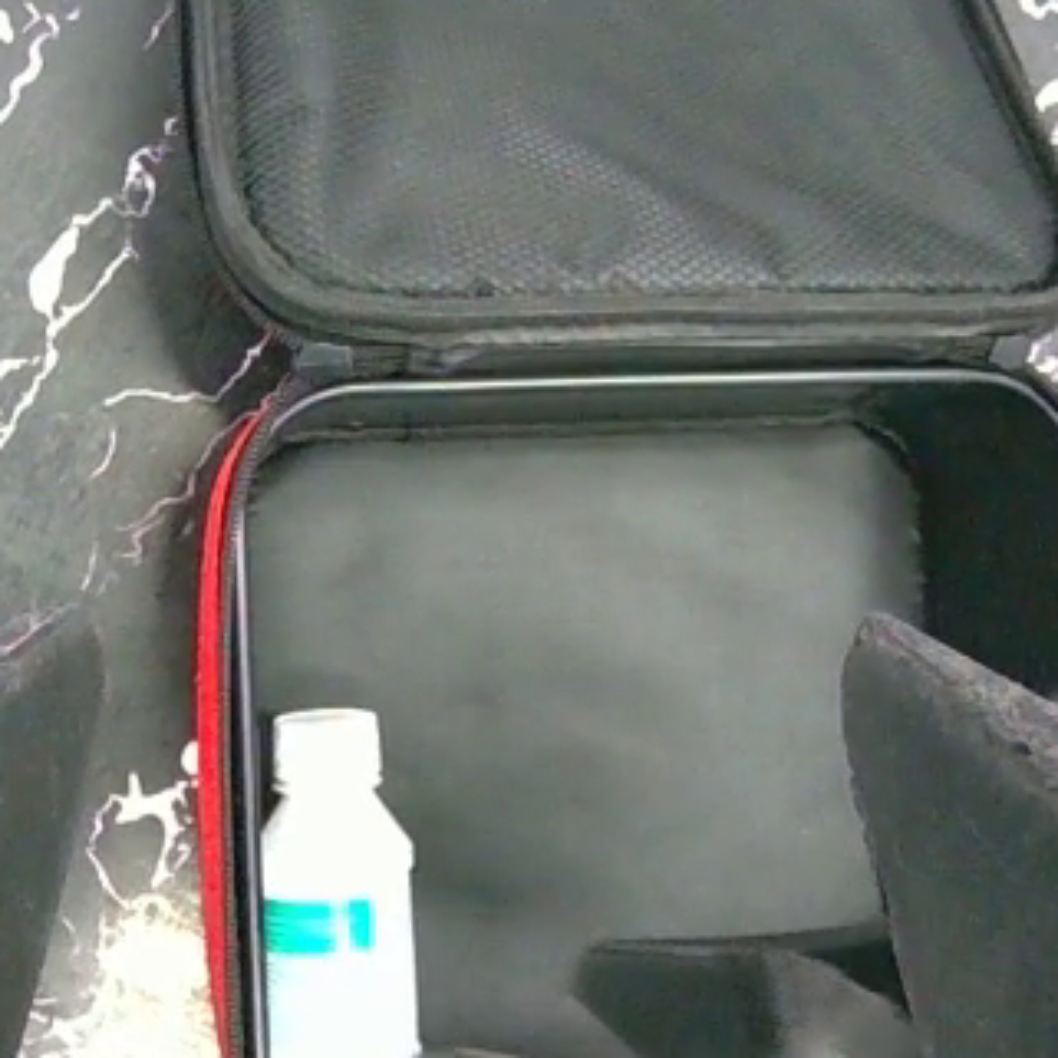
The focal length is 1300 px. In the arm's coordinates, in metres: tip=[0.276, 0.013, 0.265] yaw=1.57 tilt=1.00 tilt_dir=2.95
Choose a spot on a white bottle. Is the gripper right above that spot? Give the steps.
White bottle: pixel (334, 858)
Going straight down, the gripper lands at: (251, 617)
Gap right in the picture ≈ 0.019 m
Gap up in the picture ≈ -0.063 m
Picture right, in the arm's axes = (cos(yaw), sin(yaw)) = (cos(1.57), sin(1.57)) = (0.001, 1.000)
Picture up, in the arm's axes = (-sin(yaw), cos(yaw)) = (-1.000, 0.001)
Move = gap right * picture right + gap up * picture up = 0.019 * (0.001, 1.000) + (-0.063) * (-1.000, 0.001) = (0.063, 0.019) m
Goal = tip + move = (0.276, 0.013) + (0.063, 0.019) = (0.339, 0.032) m
Length of the move = sqrt(0.063^2 + 0.019^2) = 0.066 m
Lined up (within 0.02 m)? 0.066 >= 0.02, so no
